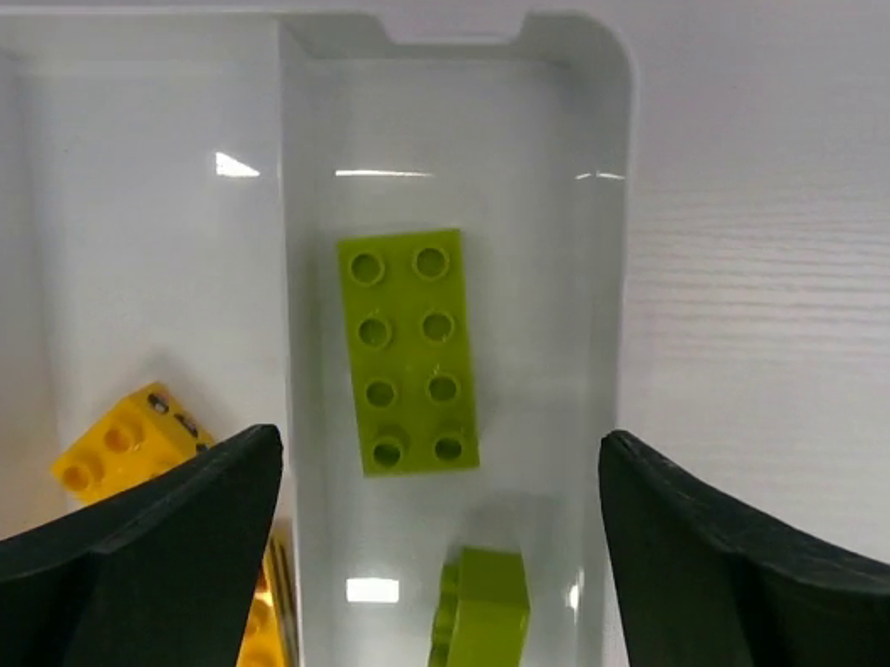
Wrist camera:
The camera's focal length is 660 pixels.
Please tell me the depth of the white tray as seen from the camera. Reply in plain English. The distance between the camera and the white tray comes out to 16.9 cm.
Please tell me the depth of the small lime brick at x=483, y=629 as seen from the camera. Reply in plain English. The distance between the camera and the small lime brick at x=483, y=629 comes out to 16.8 cm.
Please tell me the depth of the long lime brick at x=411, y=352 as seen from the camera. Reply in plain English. The distance between the camera and the long lime brick at x=411, y=352 comes out to 16.3 cm.
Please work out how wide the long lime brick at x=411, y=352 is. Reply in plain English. To fit around the long lime brick at x=411, y=352, the fingers should spread 3.0 cm.
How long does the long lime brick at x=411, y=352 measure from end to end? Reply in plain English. End to end, the long lime brick at x=411, y=352 spans about 6.0 cm.
